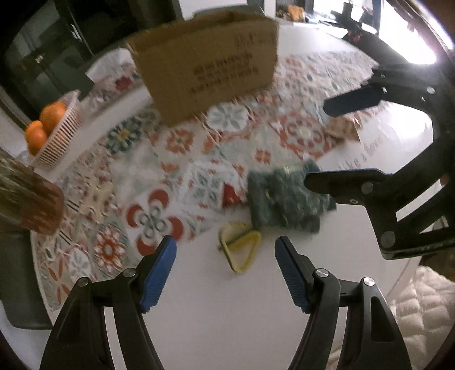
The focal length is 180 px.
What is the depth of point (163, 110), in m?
0.238
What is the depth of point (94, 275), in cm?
20.2
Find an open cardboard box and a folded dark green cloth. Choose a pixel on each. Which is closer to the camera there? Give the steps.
Open cardboard box: pixel (210, 74), depth ≈ 21.9 cm
Folded dark green cloth: pixel (284, 196), depth ≈ 18.2 cm
Comparison: 18.2 < 21.9
Closer: folded dark green cloth
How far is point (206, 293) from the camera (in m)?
0.190
